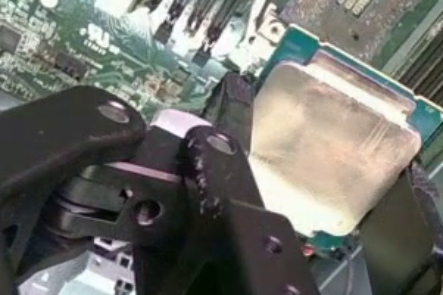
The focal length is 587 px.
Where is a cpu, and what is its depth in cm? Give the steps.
Pixel: (334, 137)
Opposite edges: (253, 103), (393, 182)
Size in pixels = sqrt((393 - 253)^2 + (182 - 103)^2) = 161 px
Real size ≈ 4.1 cm
Distance from the camera = focal length * real size / size in pixels = 587 * 4.1 / 161 = 14.9 cm
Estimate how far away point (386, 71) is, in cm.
29.1
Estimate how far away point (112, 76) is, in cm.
29.8
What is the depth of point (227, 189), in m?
0.100
